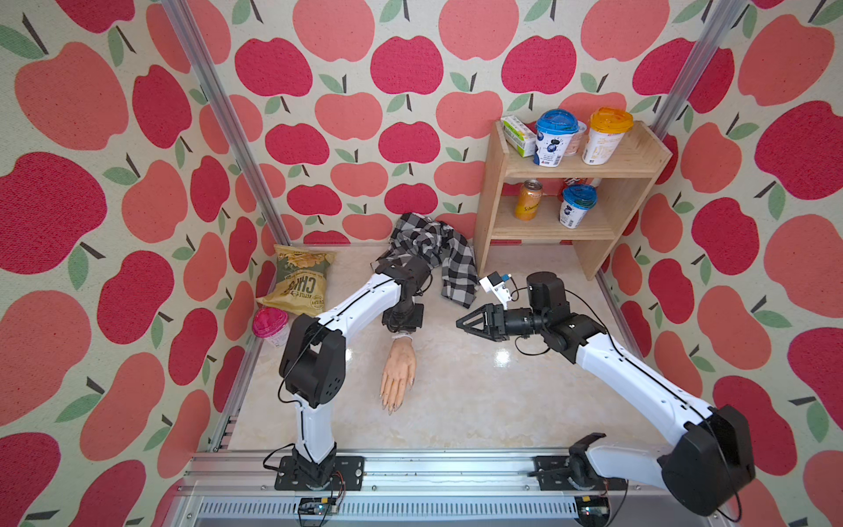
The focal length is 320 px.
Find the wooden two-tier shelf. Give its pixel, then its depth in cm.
(517, 199), 96.6 cm
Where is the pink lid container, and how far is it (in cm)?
(267, 321), 90.7 cm
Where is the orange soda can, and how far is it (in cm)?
(529, 196), 93.1 cm
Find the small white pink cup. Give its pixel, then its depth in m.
(573, 150), 0.840 m
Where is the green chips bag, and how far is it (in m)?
(300, 286), 1.016 m
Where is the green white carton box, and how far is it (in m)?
(519, 136), 0.834 m
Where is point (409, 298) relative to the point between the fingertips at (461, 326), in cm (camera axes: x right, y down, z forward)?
-11.6, -6.6, -3.4
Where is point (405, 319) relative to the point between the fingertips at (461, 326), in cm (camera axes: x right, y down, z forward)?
-12.9, -0.7, 6.0
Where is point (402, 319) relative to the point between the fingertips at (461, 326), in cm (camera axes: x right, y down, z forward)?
-13.6, -0.8, 5.4
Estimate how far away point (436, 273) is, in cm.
114.9
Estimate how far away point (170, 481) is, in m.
0.727
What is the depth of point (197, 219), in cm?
78.7
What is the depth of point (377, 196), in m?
1.109
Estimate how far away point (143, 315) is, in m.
0.629
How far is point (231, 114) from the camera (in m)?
0.879
